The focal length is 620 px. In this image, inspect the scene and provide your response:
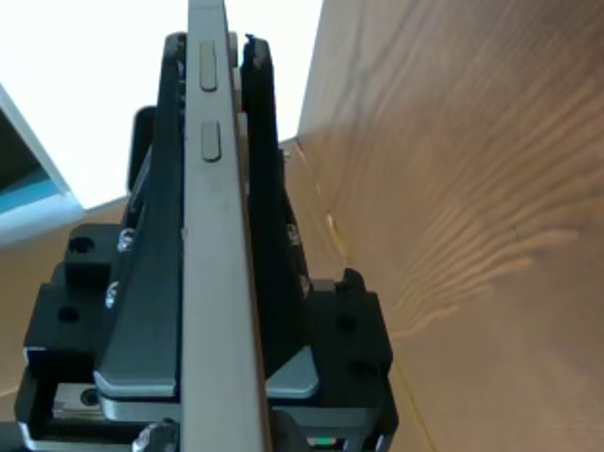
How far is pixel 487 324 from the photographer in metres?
0.584

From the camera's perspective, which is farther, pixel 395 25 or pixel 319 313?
pixel 395 25

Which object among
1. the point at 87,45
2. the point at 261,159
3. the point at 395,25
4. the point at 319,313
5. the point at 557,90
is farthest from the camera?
the point at 87,45

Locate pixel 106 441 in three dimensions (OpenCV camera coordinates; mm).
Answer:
(-50, 56, 153)

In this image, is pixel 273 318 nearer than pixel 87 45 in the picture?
Yes

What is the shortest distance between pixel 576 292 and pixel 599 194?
8.3 centimetres

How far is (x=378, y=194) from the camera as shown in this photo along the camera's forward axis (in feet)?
2.407

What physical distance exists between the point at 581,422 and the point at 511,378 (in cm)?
9.0

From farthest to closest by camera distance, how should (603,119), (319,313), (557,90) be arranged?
(557,90) > (603,119) > (319,313)

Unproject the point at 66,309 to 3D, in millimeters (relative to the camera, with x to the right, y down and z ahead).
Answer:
(-69, 25, 175)

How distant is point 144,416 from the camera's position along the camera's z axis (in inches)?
5.54

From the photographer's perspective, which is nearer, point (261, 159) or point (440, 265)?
point (261, 159)

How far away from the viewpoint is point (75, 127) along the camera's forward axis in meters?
0.717

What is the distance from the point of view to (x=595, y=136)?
14.91 inches

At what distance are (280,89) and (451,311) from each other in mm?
366

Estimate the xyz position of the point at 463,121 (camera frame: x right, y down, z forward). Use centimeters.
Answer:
(12.0, -8.0, 50.4)

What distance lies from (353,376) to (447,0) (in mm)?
378

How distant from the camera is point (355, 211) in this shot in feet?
2.732

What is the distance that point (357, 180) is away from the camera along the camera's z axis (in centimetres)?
78.2

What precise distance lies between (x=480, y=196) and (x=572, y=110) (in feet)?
0.464

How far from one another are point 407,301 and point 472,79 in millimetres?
351

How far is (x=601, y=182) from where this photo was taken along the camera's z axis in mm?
387

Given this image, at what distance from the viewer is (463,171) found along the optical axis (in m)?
0.531
